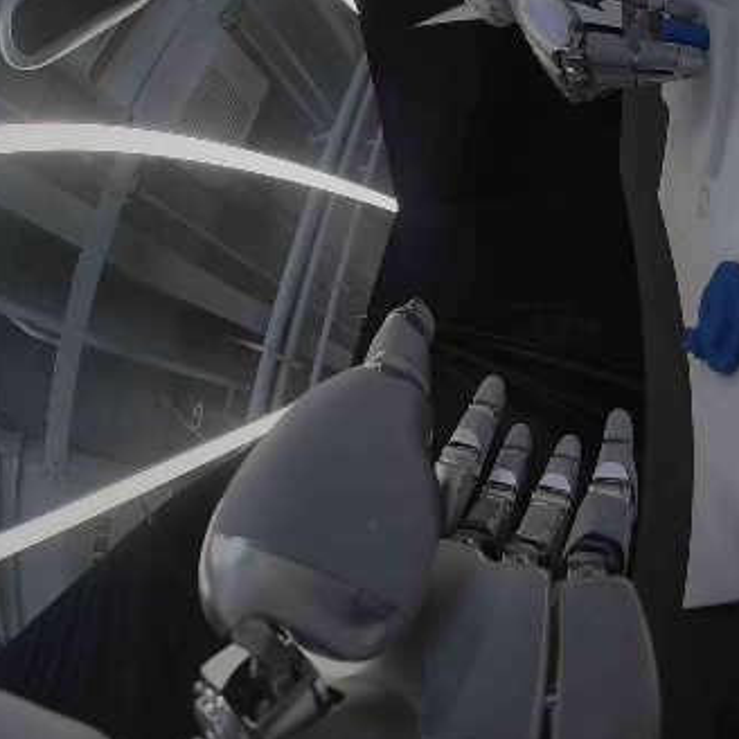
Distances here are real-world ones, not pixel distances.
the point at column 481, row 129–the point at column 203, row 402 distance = 2.41 metres
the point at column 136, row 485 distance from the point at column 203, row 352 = 1.09 metres
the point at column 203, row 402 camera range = 2.30 metres
